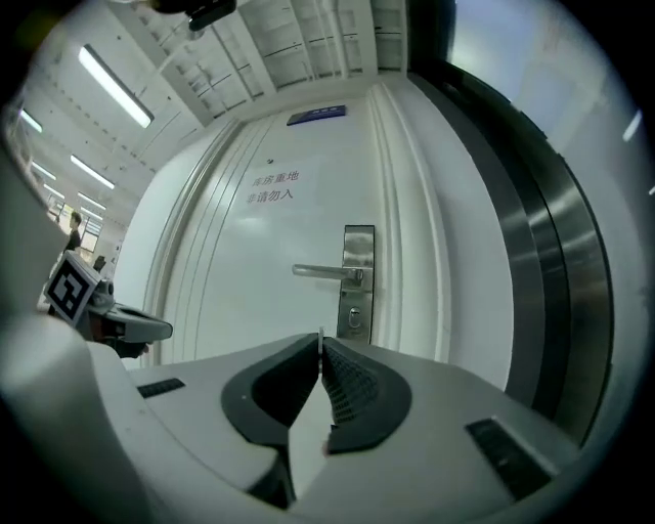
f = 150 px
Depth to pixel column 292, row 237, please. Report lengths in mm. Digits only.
404
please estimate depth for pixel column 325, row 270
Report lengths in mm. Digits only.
283
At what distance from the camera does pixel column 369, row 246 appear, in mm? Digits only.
346
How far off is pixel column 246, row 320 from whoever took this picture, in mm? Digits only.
358
